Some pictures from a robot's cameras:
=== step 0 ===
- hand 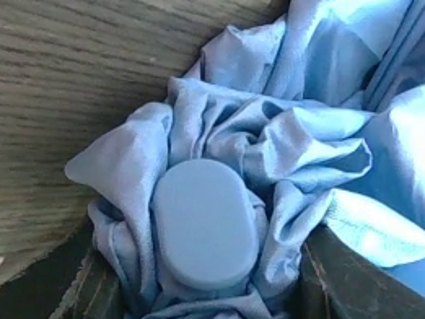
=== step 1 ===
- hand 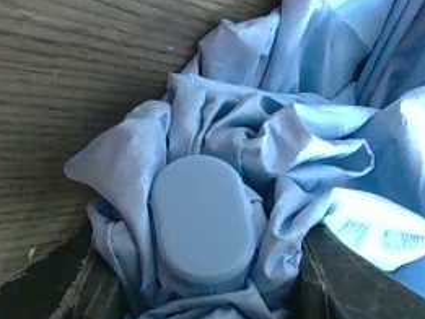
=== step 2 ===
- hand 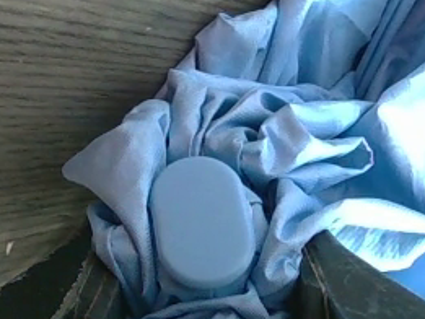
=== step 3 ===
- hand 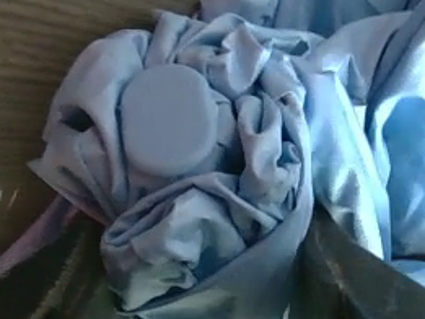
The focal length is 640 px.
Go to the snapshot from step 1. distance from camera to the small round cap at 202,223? It's about 0.104 meters away.
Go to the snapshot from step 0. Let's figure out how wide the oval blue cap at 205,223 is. Around 0.016 meters, I'd say.
